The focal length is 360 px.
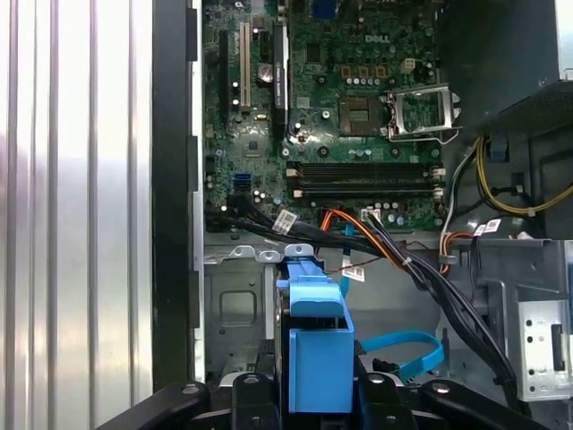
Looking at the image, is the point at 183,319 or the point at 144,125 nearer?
the point at 183,319

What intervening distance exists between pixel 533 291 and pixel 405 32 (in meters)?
0.28

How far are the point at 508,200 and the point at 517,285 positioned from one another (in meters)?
0.15

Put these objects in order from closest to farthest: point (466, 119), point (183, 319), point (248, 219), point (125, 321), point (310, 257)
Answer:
point (183, 319) → point (310, 257) → point (248, 219) → point (466, 119) → point (125, 321)

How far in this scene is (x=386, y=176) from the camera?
35.7 centimetres

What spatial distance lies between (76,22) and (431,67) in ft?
1.24

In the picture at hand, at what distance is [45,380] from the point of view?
348 millimetres

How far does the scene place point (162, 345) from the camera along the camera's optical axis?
19.0cm

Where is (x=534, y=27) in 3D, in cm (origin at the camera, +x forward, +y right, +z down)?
(25.3, 18.0, -13.8)

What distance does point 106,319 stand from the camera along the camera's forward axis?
357 mm

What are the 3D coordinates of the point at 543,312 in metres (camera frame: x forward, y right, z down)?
(0.218, 0.161, 0.058)

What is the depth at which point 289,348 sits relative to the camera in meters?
0.11

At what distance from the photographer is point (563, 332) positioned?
21.9 centimetres

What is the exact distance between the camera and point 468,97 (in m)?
0.33

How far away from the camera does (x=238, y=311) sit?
361 mm

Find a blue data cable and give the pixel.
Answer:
(403, 336)

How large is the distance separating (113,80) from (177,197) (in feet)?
0.83

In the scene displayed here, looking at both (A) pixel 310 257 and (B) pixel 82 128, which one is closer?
(A) pixel 310 257

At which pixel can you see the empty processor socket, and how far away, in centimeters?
(360, 116), 36.7 centimeters
